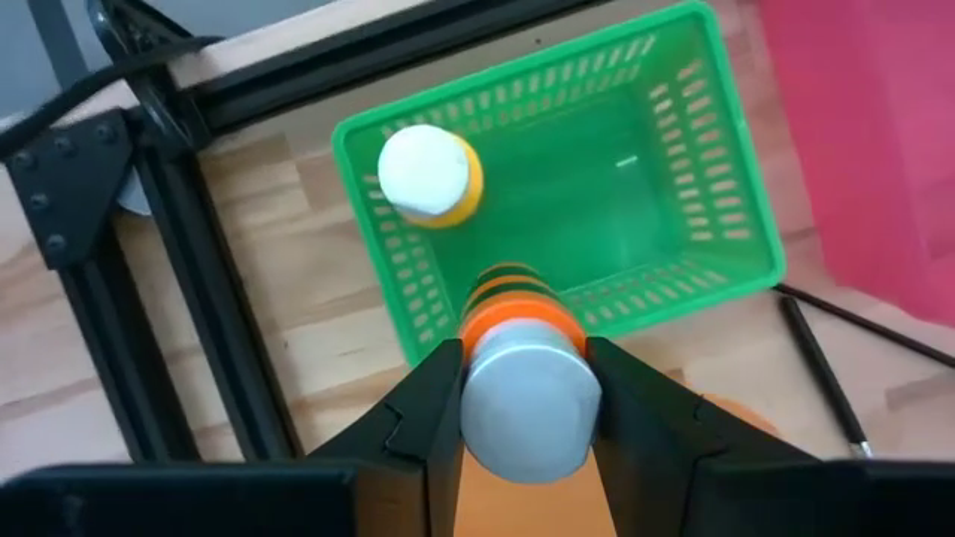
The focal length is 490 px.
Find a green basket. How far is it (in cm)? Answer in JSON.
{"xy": [602, 121], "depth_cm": 23.5}
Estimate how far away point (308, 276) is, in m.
0.247
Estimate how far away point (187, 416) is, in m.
0.252
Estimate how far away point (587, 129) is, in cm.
23.5
